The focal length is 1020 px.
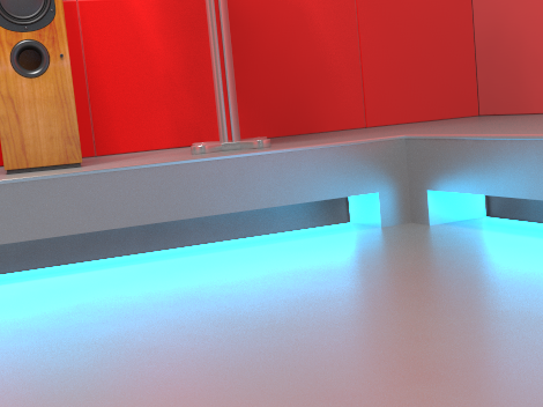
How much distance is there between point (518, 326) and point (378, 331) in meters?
0.23

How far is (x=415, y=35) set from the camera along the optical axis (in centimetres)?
382

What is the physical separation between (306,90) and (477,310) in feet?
6.60

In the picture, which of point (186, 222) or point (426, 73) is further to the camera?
point (426, 73)

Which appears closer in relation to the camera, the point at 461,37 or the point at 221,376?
the point at 221,376

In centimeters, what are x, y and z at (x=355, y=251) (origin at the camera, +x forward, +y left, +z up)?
(252, -21, -12)

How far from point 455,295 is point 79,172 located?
1086mm

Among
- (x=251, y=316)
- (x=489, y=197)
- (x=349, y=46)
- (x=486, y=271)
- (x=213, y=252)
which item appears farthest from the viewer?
(x=349, y=46)

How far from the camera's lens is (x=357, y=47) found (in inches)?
147

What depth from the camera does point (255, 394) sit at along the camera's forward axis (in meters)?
1.37

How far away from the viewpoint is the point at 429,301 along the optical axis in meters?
1.86

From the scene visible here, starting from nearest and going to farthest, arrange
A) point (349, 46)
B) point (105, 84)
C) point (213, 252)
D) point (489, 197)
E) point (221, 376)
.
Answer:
point (221, 376)
point (213, 252)
point (489, 197)
point (105, 84)
point (349, 46)

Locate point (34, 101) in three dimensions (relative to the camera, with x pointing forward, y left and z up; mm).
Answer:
(2772, 628, 270)

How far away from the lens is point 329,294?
201cm

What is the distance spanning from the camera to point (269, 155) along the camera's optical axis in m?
2.76

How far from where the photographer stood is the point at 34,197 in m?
2.53

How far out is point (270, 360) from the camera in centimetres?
155

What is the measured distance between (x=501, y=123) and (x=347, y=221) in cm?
59

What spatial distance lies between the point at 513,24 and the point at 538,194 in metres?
1.47

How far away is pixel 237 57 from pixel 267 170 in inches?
35.3

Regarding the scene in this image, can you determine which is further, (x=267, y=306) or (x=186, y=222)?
(x=186, y=222)

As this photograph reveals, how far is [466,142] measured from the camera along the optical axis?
264cm

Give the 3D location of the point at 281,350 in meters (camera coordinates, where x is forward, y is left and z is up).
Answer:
(1.60, -0.02, -0.23)
